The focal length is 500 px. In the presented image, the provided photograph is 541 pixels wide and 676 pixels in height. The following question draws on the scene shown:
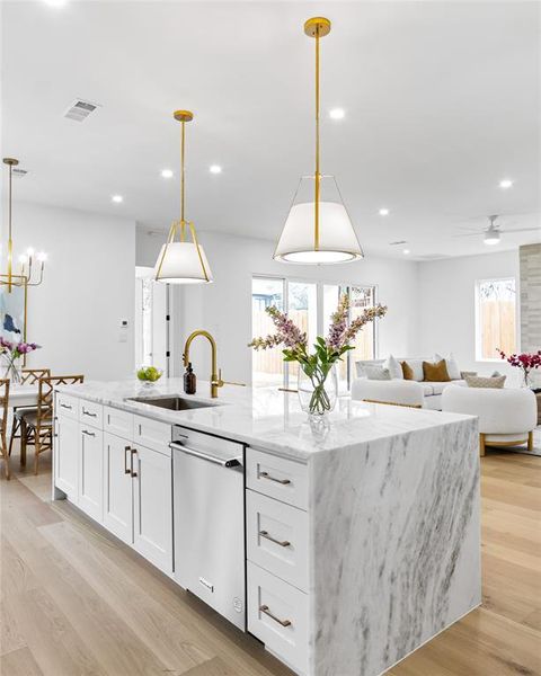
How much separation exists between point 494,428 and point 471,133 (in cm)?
277

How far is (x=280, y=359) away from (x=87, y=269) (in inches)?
140

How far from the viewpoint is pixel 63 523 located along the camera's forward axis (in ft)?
10.8

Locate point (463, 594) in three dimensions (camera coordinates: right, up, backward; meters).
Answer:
(0.83, -1.09, -2.14)

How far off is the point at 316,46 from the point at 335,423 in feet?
6.43

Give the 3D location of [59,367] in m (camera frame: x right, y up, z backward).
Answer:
(-2.54, -0.36, -6.04)

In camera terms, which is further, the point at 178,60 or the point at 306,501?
the point at 178,60

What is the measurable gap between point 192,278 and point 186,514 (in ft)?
4.95

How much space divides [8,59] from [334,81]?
1913 mm

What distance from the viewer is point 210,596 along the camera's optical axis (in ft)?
6.81

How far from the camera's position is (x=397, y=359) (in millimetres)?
7641

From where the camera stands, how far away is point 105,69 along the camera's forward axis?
2.97 metres

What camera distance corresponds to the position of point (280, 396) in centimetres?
304

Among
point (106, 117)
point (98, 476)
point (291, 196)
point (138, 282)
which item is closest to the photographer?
point (98, 476)

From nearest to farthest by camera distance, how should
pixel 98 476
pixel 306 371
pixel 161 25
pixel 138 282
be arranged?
pixel 306 371
pixel 161 25
pixel 98 476
pixel 138 282

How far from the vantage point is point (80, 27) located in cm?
257

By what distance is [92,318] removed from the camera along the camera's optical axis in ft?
20.6

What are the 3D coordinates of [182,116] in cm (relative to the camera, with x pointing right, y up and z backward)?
(-62, 156, -354)

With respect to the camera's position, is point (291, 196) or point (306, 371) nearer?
point (306, 371)

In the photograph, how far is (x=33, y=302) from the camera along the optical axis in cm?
583

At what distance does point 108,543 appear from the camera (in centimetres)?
298

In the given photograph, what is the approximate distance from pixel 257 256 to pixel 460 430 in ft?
21.2
